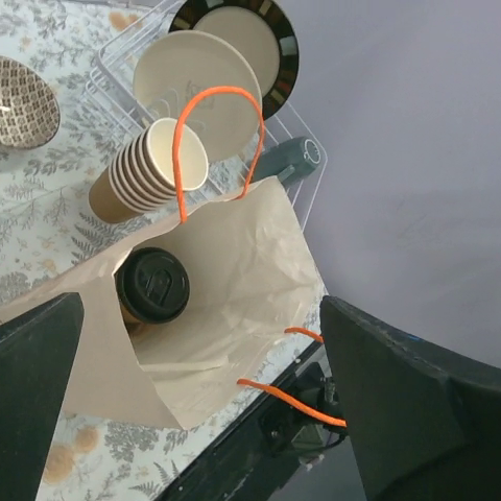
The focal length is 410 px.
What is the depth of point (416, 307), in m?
0.817
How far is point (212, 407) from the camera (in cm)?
28.8
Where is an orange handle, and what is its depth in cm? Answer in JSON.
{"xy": [175, 156], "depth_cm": 26.2}
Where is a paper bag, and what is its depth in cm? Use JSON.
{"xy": [243, 253], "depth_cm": 43.5}
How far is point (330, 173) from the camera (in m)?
0.848
